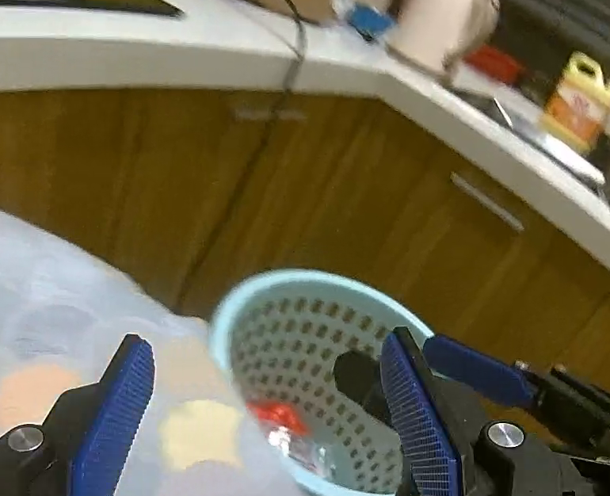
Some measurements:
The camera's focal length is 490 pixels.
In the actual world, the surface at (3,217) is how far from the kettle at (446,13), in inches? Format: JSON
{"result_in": 34.2}
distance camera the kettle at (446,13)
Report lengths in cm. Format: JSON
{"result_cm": 85.7}
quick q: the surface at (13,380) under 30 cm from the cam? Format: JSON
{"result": true}
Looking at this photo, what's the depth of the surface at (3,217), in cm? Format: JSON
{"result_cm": 29.9}
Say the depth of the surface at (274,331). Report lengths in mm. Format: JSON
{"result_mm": 532}
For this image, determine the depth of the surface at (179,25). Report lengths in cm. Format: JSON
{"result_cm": 49.2}
